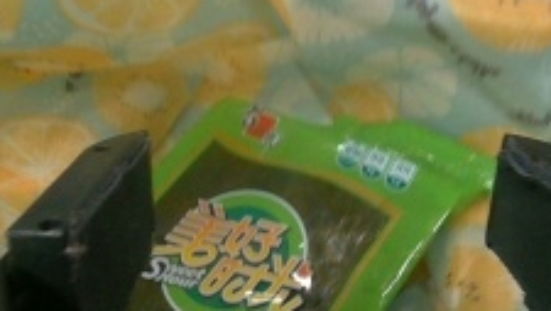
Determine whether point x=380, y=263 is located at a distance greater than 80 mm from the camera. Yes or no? Yes.
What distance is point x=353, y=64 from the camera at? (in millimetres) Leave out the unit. 182
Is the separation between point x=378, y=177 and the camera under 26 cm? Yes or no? Yes.
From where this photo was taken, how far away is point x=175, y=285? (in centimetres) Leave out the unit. 17.7
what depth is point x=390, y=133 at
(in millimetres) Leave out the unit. 201
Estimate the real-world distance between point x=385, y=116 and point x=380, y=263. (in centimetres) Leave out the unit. 6.5
